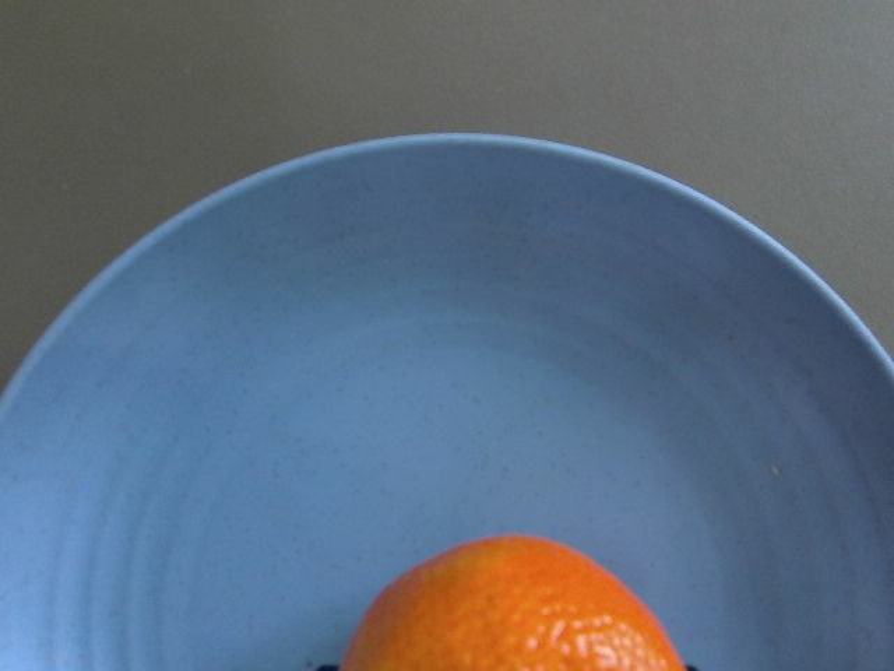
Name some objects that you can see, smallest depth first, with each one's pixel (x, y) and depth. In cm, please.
1. orange fruit: [503, 603], 11.2 cm
2. blue bowl: [333, 372], 16.5 cm

